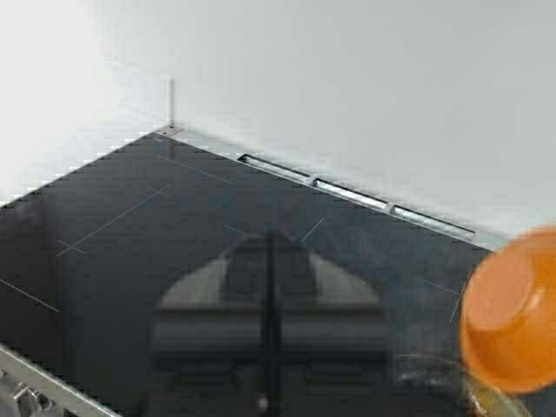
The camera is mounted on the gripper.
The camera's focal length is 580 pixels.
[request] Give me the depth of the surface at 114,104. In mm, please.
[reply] 1099 millimeters
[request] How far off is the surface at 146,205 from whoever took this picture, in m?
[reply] 0.833 meters
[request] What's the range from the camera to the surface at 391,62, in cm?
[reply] 82.9 centimeters
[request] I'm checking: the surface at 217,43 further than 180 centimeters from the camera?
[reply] Nope
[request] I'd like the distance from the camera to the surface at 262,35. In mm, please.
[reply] 898 millimeters
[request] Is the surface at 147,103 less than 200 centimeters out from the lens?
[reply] Yep
